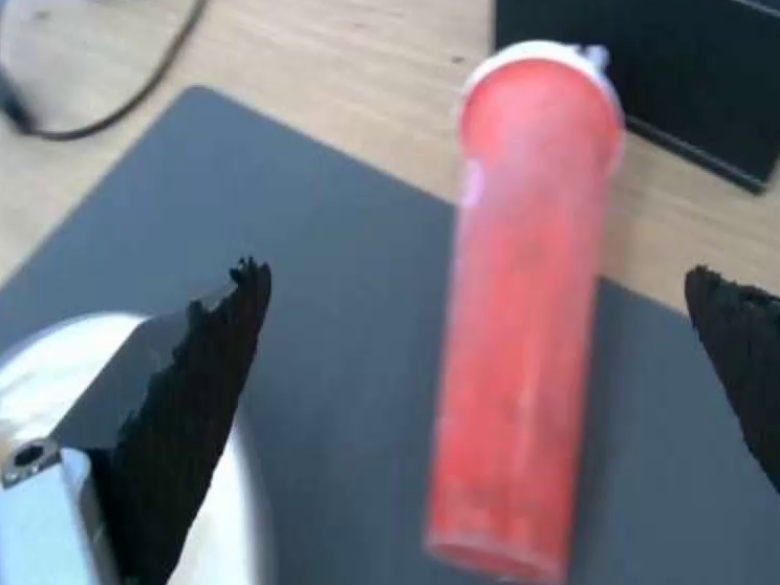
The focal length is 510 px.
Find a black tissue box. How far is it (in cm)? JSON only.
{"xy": [692, 31], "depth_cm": 28.8}
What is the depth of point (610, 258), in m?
0.303
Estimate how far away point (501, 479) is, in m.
0.193
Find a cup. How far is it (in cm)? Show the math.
Pixel: (522, 326)
Opposite edges: (448, 301), (594, 319)
Size in the image = √((594 - 448)² + (319 - 301)²) = 147 px
Physical size ≈ 6.6 cm
Depth = focal length · physical size / size in the image = 510 · 6.6 / 147 = 22.9 cm
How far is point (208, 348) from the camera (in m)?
0.094
